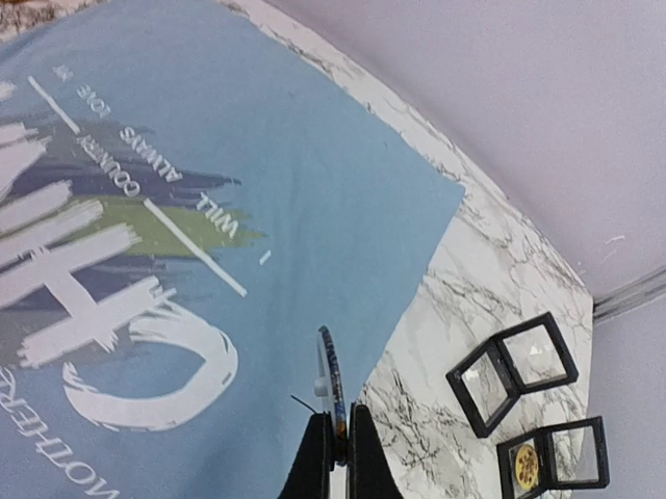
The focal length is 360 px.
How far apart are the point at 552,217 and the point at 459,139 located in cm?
18.8

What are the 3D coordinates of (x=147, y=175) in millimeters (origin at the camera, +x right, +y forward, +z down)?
(-131, 239, -53)

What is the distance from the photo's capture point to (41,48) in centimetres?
24.1

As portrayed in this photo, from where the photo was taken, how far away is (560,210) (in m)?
0.456

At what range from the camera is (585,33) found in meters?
0.295

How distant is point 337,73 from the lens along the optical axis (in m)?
0.417

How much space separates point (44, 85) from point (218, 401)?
0.989 ft

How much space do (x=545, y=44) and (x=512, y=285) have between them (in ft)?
0.985

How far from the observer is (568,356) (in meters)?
0.249

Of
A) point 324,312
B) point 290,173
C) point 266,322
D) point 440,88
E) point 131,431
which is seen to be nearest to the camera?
point 131,431

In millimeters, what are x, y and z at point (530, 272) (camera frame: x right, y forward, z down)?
(261, 405, 32)

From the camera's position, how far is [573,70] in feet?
1.087

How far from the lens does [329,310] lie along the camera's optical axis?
256mm

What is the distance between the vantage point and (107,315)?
18.5cm

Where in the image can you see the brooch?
(330, 375)

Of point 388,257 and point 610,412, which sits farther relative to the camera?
point 610,412

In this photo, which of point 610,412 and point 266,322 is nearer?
point 266,322

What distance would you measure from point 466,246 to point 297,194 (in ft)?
0.636

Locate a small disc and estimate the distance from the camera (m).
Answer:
(528, 464), 0.250 m
